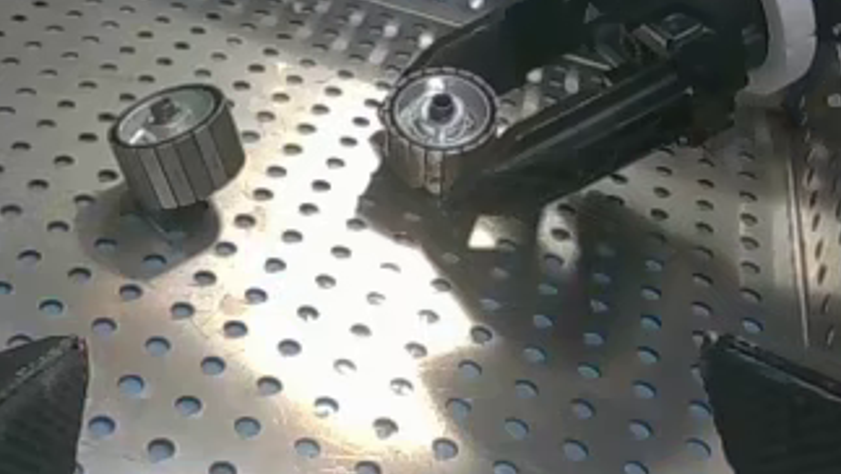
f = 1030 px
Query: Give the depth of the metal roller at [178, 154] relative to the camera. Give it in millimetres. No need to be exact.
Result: 276 mm
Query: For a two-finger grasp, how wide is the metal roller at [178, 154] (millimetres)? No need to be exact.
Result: 33 mm
